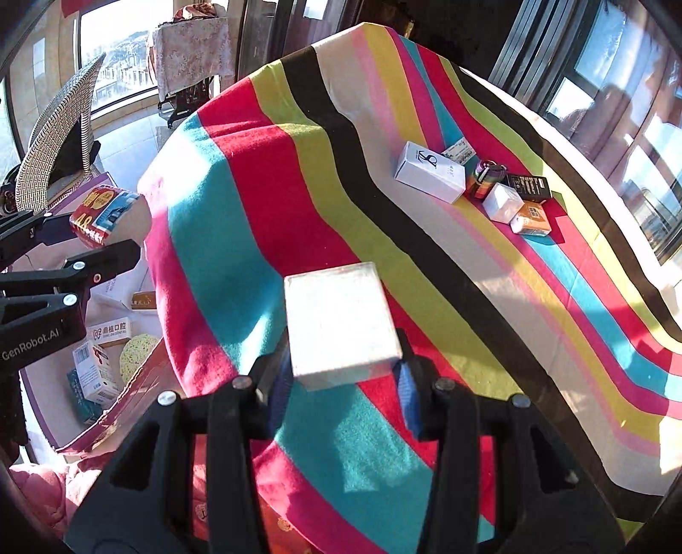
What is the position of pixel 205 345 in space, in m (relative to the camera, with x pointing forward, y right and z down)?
(0.147, -0.090, 0.050)

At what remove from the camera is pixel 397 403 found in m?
0.155

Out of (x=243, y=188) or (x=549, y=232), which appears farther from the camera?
(x=549, y=232)

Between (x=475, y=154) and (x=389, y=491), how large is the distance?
17.90 inches

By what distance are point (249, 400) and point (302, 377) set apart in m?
0.023

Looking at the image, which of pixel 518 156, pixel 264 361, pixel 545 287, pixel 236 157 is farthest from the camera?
pixel 518 156

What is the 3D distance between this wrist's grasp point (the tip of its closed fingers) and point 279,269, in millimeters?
88

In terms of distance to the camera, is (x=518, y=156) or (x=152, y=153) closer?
(x=518, y=156)

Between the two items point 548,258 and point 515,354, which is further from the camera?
point 548,258

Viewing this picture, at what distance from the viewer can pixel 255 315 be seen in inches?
6.54

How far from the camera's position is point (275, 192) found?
0.210 meters

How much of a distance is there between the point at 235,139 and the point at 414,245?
0.628 ft

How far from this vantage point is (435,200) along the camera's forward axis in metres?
0.302

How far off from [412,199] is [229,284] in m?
0.217

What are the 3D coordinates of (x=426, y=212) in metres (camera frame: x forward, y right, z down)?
(0.282, 0.091, -0.061)

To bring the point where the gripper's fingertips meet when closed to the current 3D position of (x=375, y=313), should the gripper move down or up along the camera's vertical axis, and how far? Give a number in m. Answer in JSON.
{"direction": "up", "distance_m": 0.019}

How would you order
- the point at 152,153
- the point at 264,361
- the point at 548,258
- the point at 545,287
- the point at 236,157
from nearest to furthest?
the point at 264,361 → the point at 236,157 → the point at 545,287 → the point at 548,258 → the point at 152,153

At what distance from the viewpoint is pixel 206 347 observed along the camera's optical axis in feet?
0.480

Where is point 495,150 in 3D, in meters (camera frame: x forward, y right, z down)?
(0.373, 0.263, -0.205)

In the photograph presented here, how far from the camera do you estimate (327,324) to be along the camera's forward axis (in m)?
0.097

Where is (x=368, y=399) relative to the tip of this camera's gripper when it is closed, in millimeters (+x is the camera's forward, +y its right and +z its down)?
(24, 14, 48)

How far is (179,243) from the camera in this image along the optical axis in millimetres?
157

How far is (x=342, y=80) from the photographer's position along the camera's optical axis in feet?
0.872

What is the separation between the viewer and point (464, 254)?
0.846ft

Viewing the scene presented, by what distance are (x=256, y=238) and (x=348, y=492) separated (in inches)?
7.46

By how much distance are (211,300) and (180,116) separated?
1787 millimetres

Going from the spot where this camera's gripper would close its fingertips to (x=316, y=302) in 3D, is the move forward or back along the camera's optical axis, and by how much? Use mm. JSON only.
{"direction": "back", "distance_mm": 27}
